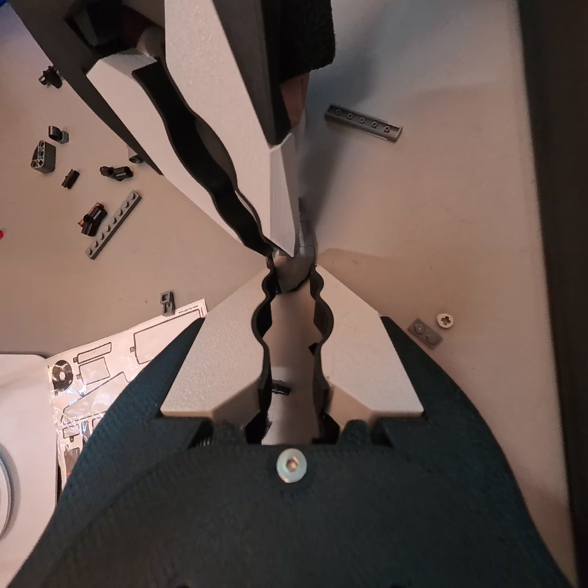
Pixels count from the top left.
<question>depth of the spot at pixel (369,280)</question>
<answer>About 0.146 m from the camera.</answer>
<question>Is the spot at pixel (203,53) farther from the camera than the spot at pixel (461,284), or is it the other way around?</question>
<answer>The spot at pixel (461,284) is farther.</answer>
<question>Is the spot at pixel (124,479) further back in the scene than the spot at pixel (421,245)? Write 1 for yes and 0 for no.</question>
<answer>0</answer>
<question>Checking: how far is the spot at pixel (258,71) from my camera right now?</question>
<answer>The camera is 0.068 m from the spot at pixel (258,71).</answer>
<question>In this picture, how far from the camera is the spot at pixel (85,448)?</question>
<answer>The depth is 0.056 m.</answer>
